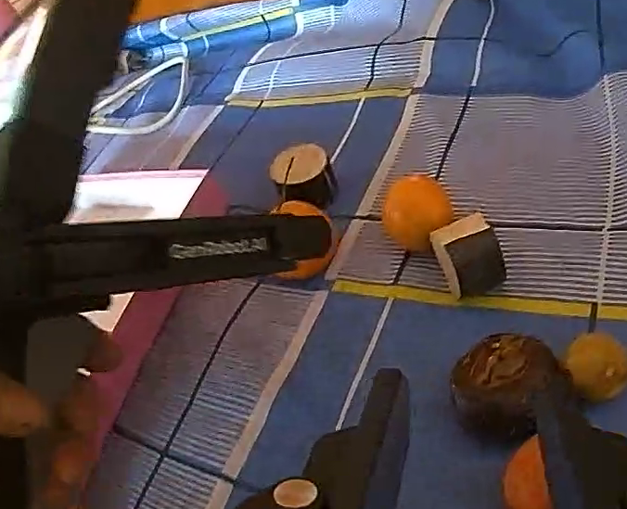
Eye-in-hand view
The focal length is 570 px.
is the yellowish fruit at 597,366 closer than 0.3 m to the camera Yes
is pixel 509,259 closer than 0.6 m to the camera Yes
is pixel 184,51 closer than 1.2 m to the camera Yes
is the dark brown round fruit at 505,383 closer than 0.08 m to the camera No
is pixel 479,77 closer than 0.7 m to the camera Yes
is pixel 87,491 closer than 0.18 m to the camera No
